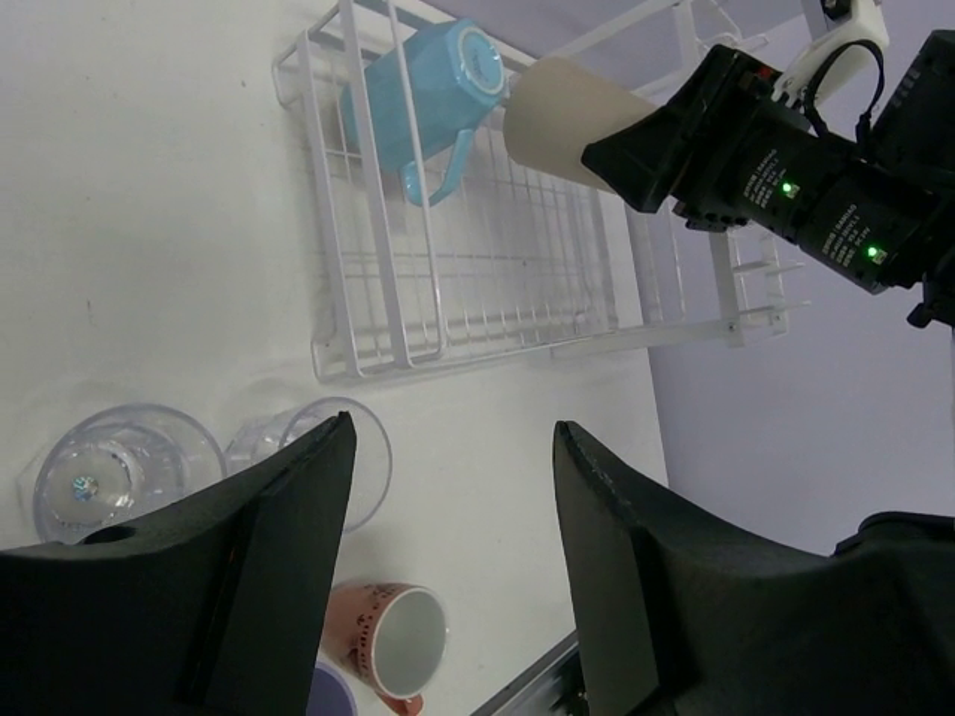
Along the direction of approach, how far does the tan cup at pixel 560,120 lie ahead of the tips?
[A] 0.324 meters [B] 0.094 meters [C] 0.175 meters
=> [A] 0.324 meters
I need to center on the tan cup at pixel 560,120. Shift left or right?
[A] left [B] right
=> [B] right
